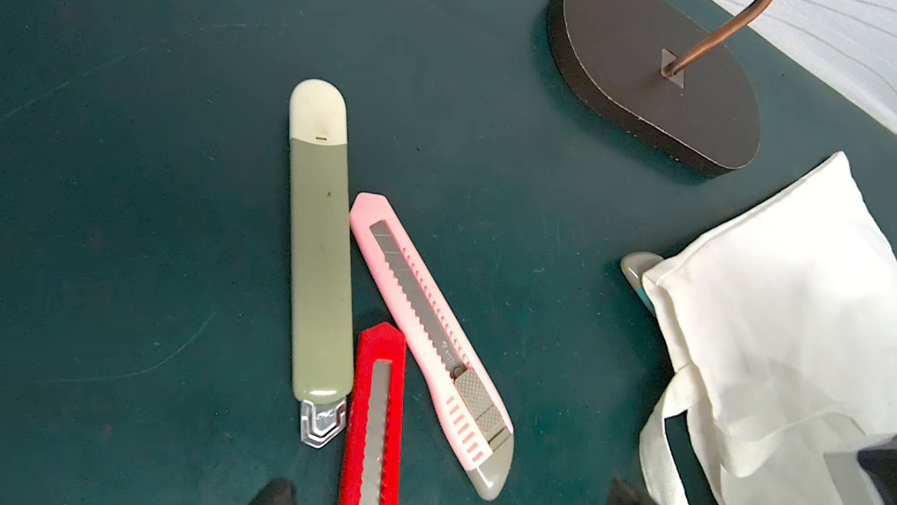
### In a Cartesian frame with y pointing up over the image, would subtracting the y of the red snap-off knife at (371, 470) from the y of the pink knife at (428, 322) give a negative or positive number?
positive

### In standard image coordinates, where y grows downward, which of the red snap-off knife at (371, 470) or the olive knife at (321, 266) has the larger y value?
the red snap-off knife

